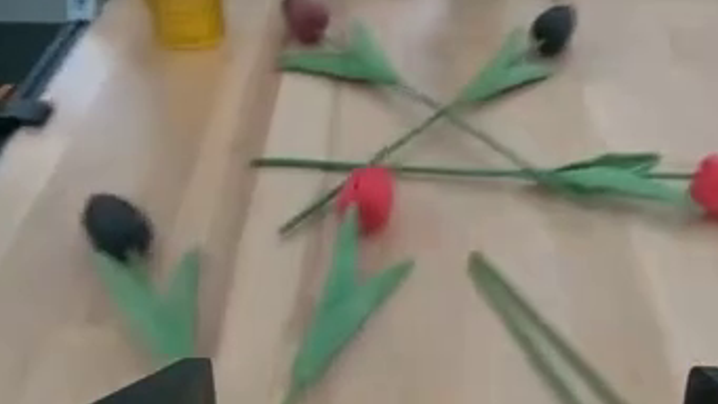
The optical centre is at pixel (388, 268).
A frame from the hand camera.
- Locate the green leaf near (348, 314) in 3D relative to the camera. Output x, y, z in inches, where the axes are x right, y down, z forward.
= (-0.9, 1.0, 14.2)
